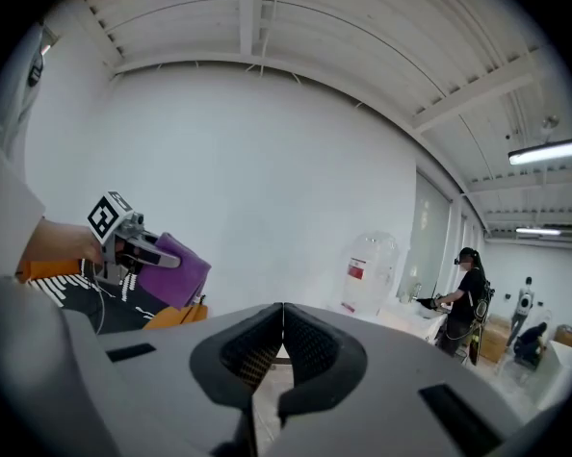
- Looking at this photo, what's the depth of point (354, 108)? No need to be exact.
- 1197 mm
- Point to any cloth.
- (172, 270)
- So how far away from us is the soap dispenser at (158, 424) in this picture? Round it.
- not in frame
